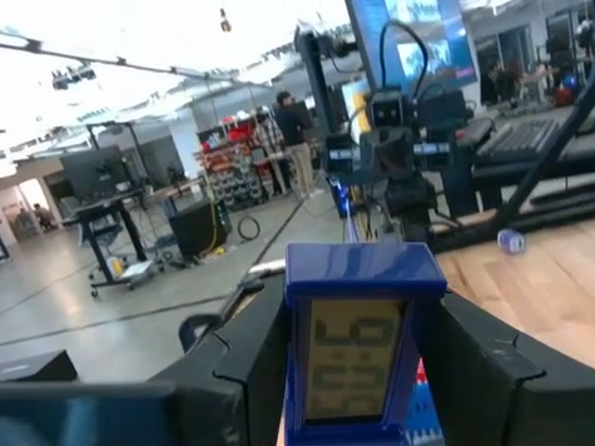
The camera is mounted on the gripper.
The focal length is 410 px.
the grey display @ (361, 342) z distance from camera:
0.10 metres
nearer of pixel (26, 167) and pixel (476, 162):
Pixel (476, 162)
measured distance the grey display @ (361, 342) to pixel (476, 162):
1.02 metres
